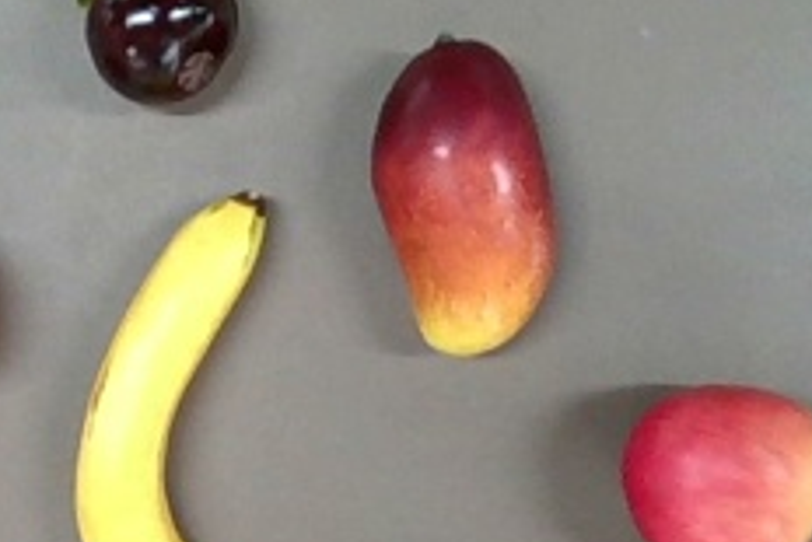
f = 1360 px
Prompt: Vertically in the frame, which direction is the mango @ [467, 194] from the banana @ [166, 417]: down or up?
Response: up

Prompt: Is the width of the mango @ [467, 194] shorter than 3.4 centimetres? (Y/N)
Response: N

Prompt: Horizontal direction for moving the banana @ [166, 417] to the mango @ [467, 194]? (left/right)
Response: right

